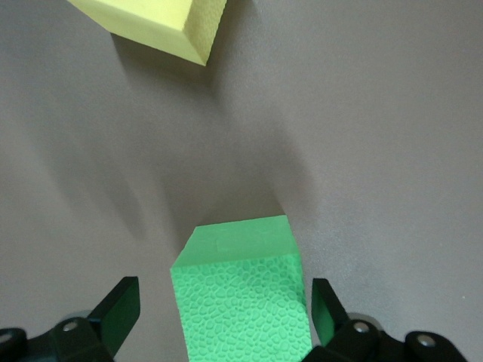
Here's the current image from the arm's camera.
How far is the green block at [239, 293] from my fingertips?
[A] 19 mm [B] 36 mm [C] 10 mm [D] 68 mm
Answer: [B]
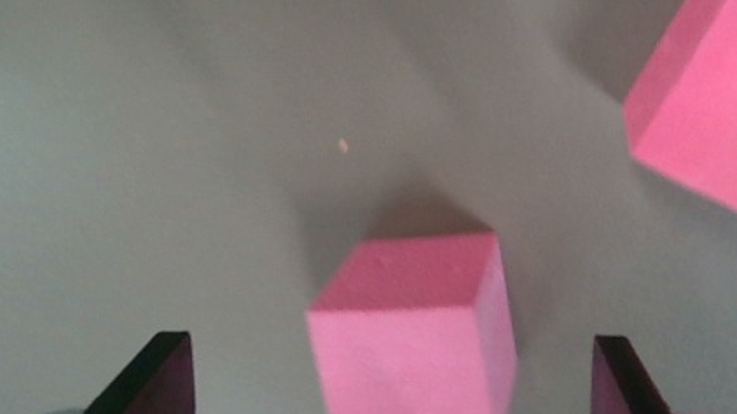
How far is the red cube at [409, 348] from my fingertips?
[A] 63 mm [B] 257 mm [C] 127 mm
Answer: [A]
